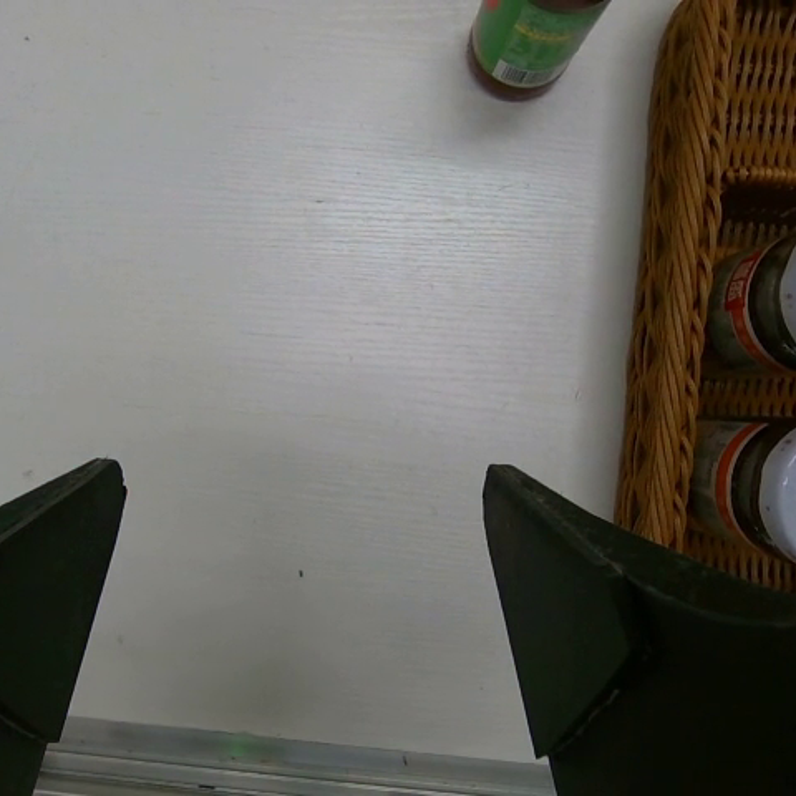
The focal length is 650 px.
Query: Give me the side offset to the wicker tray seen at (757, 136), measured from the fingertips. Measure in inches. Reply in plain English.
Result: About 9.0 inches right.
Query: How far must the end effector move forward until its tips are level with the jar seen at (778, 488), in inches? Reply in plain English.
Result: Close to 1.9 inches.
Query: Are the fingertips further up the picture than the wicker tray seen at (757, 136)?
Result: No.
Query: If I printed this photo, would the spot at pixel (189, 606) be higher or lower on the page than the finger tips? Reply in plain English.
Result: The spot at pixel (189, 606) is lower in the photo.
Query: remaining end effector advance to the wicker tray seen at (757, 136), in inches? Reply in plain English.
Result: Around 9.4 inches forward.
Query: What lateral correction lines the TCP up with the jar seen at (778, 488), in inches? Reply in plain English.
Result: Should be 7.0 inches right.
